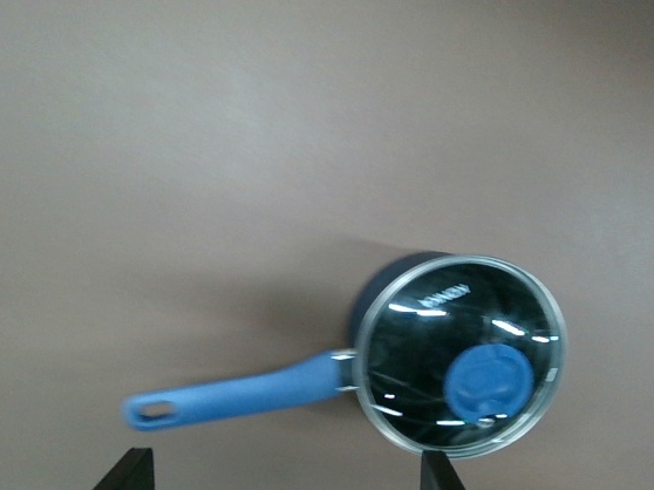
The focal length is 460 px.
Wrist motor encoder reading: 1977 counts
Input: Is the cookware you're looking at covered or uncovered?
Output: covered
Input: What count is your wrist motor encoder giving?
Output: 1977 counts
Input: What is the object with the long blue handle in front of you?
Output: a small lidded pan
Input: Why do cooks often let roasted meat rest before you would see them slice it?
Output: Resting helps the meat keep more of its juices when it's cut.
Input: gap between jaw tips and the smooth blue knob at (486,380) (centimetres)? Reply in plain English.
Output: The smooth blue knob at (486,380) is located 21 centimeters from the end effector's fingertips.
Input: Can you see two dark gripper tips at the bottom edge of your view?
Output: Yes, two dark tips show at the bottom edge.
